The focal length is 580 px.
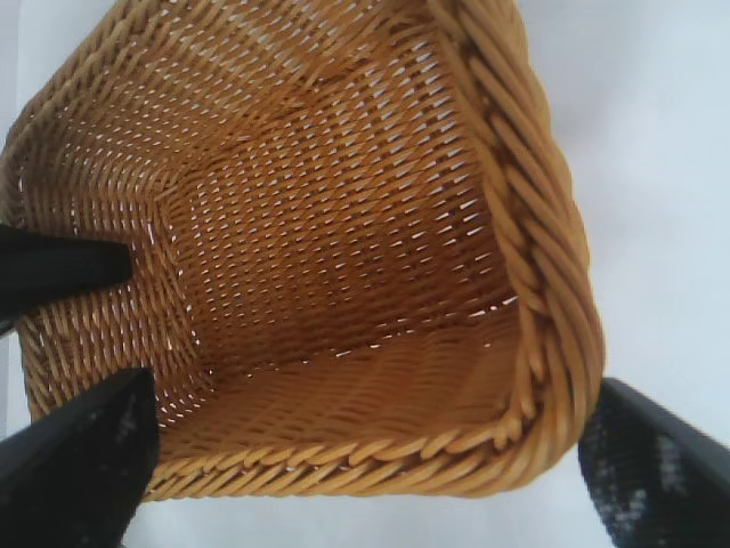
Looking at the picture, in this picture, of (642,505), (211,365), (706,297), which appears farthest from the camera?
(211,365)

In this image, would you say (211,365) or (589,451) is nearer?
(589,451)

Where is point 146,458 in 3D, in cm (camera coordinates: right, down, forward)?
(-4.4, 3.7, 11.6)

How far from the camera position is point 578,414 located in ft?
0.392

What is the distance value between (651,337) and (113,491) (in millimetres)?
225

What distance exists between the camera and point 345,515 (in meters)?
0.369

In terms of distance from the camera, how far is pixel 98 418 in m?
0.097

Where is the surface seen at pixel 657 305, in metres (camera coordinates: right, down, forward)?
(0.123, 0.015, 0.252)

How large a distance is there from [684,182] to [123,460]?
0.235 meters

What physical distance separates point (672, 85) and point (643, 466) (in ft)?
0.662

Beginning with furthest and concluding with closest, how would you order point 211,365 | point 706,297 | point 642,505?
point 211,365, point 706,297, point 642,505

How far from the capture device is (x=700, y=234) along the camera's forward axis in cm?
24.3

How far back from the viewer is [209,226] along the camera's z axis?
0.347m

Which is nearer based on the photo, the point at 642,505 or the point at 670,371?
the point at 642,505

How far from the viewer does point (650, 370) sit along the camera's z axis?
0.255 metres

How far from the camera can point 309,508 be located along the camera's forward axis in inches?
15.40

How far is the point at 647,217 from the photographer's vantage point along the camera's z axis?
25.3cm

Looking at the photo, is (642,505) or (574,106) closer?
(642,505)

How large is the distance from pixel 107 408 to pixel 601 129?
0.236m

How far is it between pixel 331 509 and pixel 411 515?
0.218ft

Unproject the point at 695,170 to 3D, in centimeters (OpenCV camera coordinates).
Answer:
(13.4, -4.1, 24.3)

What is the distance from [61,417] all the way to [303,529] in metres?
0.337

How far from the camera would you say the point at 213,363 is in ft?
1.121
